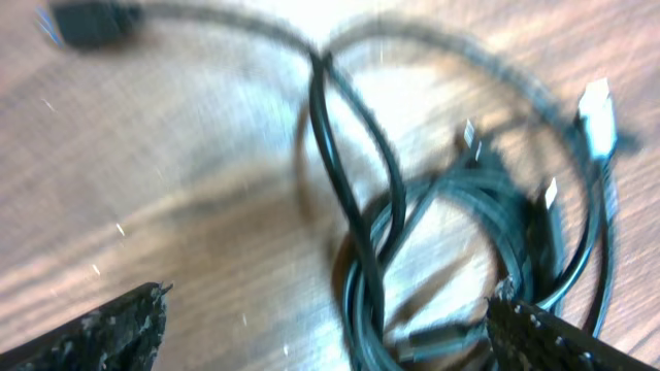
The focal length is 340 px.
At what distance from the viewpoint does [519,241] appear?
0.157m

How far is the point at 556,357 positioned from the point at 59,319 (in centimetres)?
17.7

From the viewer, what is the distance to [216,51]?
14.2 centimetres

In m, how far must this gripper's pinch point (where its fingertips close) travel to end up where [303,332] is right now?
0.064

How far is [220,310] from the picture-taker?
146 millimetres

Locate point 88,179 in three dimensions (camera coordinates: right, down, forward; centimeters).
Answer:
(-10.2, -0.3, 13.9)

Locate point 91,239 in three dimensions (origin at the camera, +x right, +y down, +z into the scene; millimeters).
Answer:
(-101, 22, 140)

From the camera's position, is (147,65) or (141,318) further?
(147,65)

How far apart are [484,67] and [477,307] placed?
112 millimetres

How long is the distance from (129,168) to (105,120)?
0.073 ft

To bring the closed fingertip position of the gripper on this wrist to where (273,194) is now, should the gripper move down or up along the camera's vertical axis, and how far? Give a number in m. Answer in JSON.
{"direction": "up", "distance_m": 0.030}

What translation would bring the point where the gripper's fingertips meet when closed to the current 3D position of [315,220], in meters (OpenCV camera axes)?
(-0.006, -0.019, 0.053)

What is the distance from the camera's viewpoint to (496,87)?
15.4cm

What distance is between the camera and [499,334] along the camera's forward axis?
90 millimetres

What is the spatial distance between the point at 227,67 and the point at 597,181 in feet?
0.593

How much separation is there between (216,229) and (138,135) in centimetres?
5.1

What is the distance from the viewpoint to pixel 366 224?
0.150 metres

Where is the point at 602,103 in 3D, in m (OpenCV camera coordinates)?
(0.131, -0.040, 0.159)

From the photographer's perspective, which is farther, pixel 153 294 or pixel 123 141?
pixel 123 141

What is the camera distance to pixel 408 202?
0.497 ft

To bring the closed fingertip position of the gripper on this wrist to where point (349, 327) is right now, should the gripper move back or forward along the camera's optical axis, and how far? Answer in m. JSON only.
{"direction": "forward", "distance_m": 0.054}

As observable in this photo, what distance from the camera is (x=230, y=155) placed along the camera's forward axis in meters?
0.144

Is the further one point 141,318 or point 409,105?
point 409,105

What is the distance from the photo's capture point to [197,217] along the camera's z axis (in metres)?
0.143
